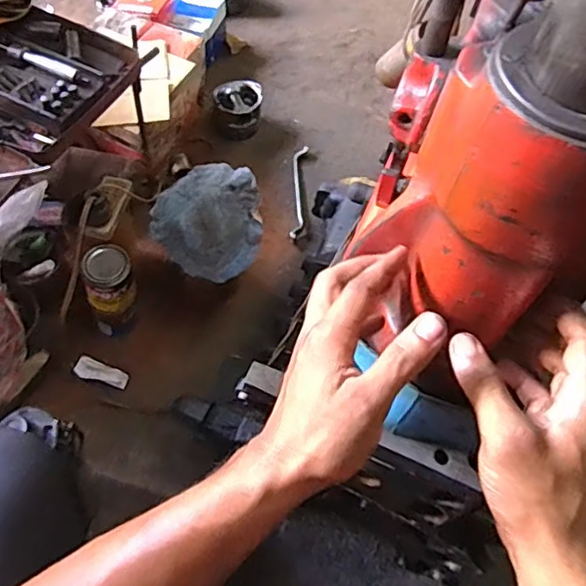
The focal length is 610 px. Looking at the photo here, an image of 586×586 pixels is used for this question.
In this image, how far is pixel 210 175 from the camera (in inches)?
33.33

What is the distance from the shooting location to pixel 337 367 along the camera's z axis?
362 mm

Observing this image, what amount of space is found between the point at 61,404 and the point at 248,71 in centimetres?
80.3

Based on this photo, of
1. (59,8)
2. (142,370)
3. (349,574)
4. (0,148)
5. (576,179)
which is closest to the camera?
(576,179)

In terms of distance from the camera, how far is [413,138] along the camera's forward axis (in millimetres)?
403

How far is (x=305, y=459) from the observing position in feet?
1.160

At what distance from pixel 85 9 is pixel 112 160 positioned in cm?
58.1

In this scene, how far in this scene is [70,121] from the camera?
2.154 ft

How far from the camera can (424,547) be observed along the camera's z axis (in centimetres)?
75.2

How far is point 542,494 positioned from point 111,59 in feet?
2.188

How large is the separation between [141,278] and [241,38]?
66.2 cm

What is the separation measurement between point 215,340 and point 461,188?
2.253ft

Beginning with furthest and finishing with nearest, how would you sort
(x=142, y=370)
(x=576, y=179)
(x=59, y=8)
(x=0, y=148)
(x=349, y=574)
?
(x=59, y=8)
(x=142, y=370)
(x=349, y=574)
(x=0, y=148)
(x=576, y=179)

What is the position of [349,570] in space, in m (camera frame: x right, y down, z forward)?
(0.064, 0.339, 0.820)

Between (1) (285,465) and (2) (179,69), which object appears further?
(2) (179,69)

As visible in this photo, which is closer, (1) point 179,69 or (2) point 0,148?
(2) point 0,148

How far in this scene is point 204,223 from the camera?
821mm

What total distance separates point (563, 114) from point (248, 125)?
950 millimetres

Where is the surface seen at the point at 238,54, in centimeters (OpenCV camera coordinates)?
(-12.1, -53.2, 130.4)

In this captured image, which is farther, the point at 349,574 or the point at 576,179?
the point at 349,574

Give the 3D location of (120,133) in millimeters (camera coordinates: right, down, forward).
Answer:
(-304, -281, 1022)

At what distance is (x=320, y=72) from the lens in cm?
133.6

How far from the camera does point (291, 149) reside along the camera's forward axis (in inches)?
46.09
